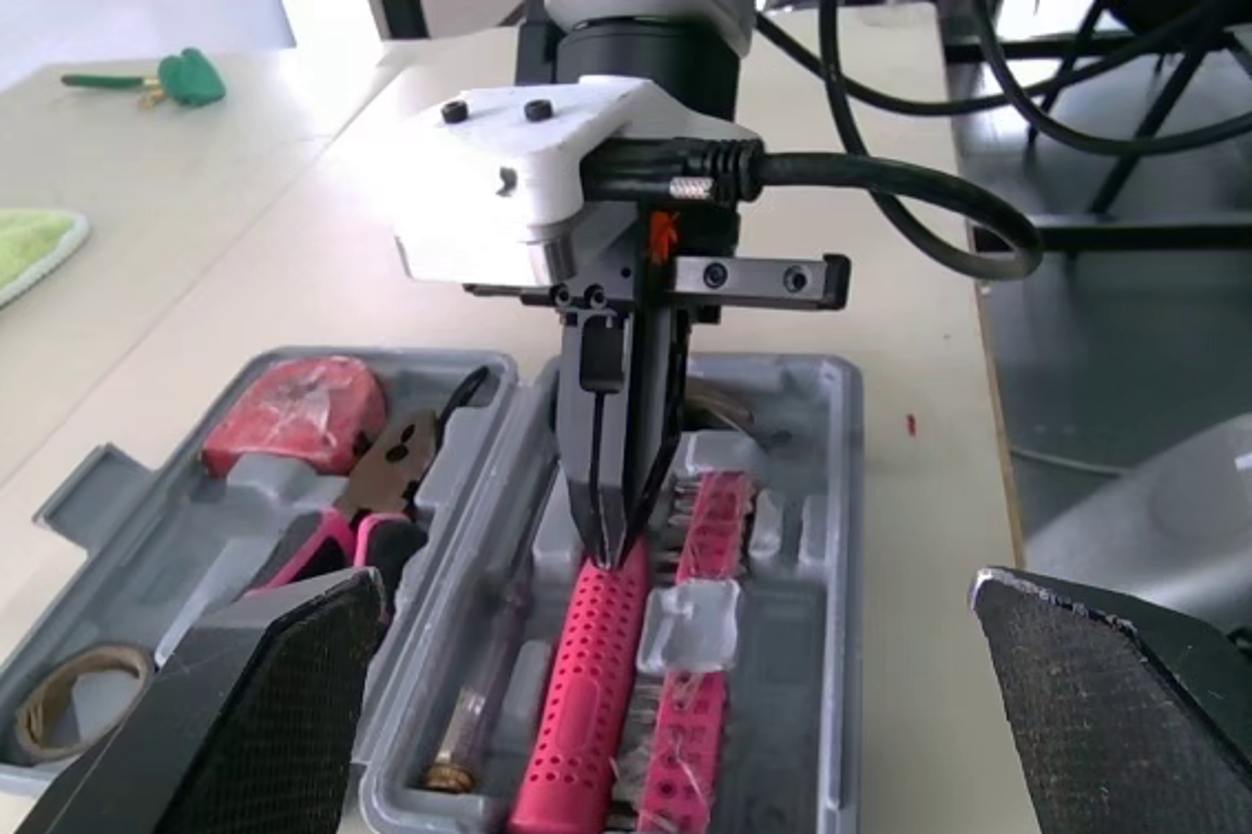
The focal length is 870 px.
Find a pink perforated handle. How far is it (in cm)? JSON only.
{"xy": [587, 702], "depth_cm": 22.3}
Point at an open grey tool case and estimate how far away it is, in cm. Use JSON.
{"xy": [819, 731], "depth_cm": 22.5}
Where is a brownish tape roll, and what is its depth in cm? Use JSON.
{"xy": [67, 704], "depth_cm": 25.2}
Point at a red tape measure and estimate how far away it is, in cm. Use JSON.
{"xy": [295, 423], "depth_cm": 31.8}
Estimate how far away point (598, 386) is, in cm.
22.6
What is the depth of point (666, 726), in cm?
22.0
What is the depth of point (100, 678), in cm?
25.9
